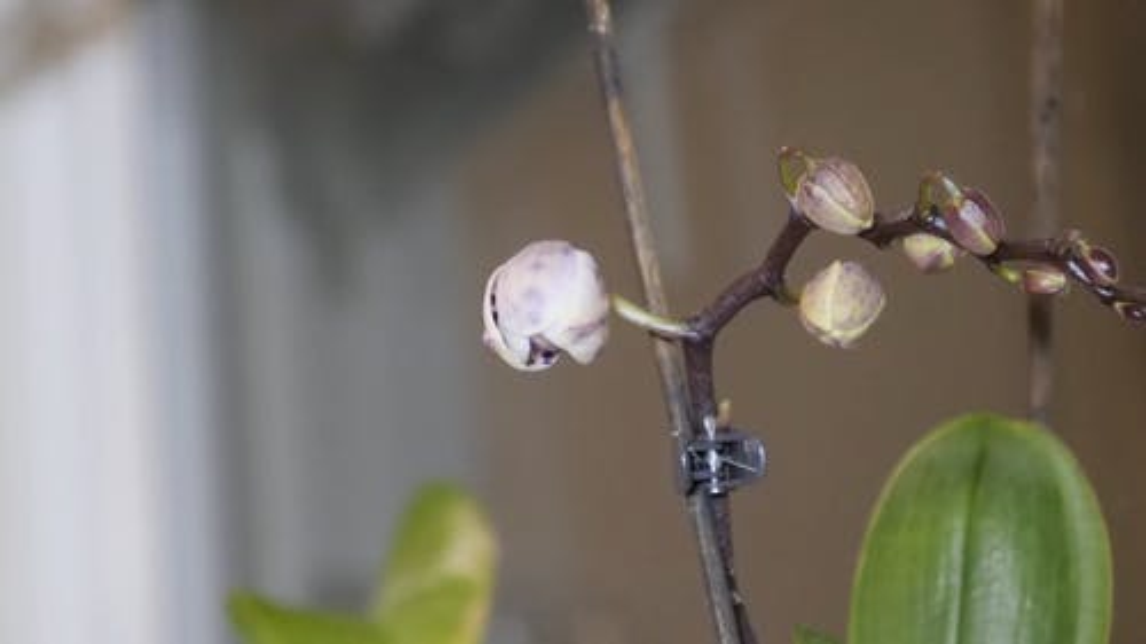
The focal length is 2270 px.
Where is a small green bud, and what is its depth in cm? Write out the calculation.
Position in the image: (840, 303)
Edge pixels: (814, 335), (865, 271)
Span in pixels = √((865 − 814)² + (335 − 271)²) = 82 px
True span ≈ 1.4 cm
Distance from the camera = focal length × true span ÷ span in pixels = 2270 × 1.4 ÷ 82 = 38.8 cm
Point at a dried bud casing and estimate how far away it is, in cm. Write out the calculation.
Position in the image: (546, 305)
Edge pixels: (496, 351), (594, 262)
Span in pixels = √((594 − 496)² + (351 − 262)²) = 132 px
True span ≈ 2.3 cm
Distance from the camera = focal length × true span ÷ span in pixels = 2270 × 2.3 ÷ 132 = 39.6 cm
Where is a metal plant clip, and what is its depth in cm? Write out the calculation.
Position in the image: (720, 461)
Edge pixels: (677, 473), (764, 450)
Span in pixels = √((764 − 677)² + (473 − 450)²) = 90 px
True span ≈ 1.7 cm
Distance from the camera = focal length × true span ÷ span in pixels = 2270 × 1.7 ÷ 90 = 42.9 cm
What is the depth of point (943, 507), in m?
0.461
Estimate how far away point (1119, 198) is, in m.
0.572
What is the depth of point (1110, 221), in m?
0.568
